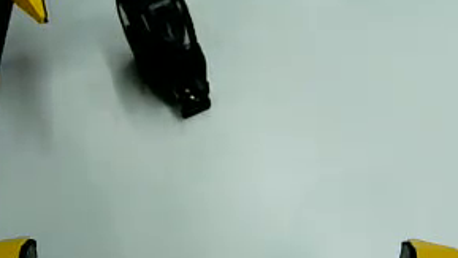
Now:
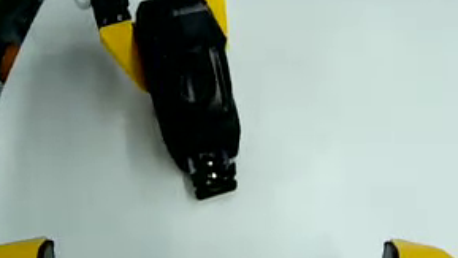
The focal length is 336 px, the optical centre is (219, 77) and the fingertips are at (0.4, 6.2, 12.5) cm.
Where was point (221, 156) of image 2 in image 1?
[195, 84]
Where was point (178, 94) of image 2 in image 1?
[159, 35]
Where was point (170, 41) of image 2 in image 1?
[146, 3]
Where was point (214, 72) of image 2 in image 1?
[182, 19]
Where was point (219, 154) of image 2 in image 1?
[194, 82]
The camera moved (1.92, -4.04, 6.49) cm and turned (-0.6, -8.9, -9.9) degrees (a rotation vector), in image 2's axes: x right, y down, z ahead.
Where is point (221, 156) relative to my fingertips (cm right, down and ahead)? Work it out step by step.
Match in image 1: (195, 84)
Lens distortion: small
Corrected for the turn = (195, 84) rotated by (0.6, 8.9, 9.9) degrees = (246, 81)
Shift in y = 81 - 156 = -75 px
Pixels from centre = 81 - 77 = 4 px
Depth = (focal length * move down - pixels from centre * move ahead) / shift = (336 * (-4.04) - 4 * 6.49) / (-75) = (-1357.44 - 25.96) / (-75) = -1383.4 / (-75) = 18.4 cm
Right of the camera = (x - centre x) * depth / focal length = (221 - 219) * 18.4 / 336 = 0.1 cm
Down from the camera = (y - centre y) * depth / focal length = (156 - 77) * 18.4 / 336 = 4.3 cm
Offset = (right, down, depth) - fingertips = (0.1, 4.3, 18.4) - (0.4, 6.2, 12.5) = (-0.3, -1.9, 5.9) cm
Would the fingertips close on that exact spot? no
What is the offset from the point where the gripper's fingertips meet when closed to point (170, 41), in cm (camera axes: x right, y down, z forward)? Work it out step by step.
Match in image 1: (146, 3)
Lens distortion: too large to triangulate
Depth ~ 16.5 cm
Right of the camera = (x - centre x) * depth / focal length = (170 - 219) * 16.5 / 336 = -2.4 cm
Down from the camera = (y - centre y) * depth / focal length = (41 - 77) * 16.5 / 336 = -1.8 cm
Offset = (right, down, depth) - fingertips = (-2.4, -1.8, 16.5) - (0.4, 6.2, 12.5) = (-2.8, -8.0, 4.0) cm
Would the fingertips close on that exact spot? no
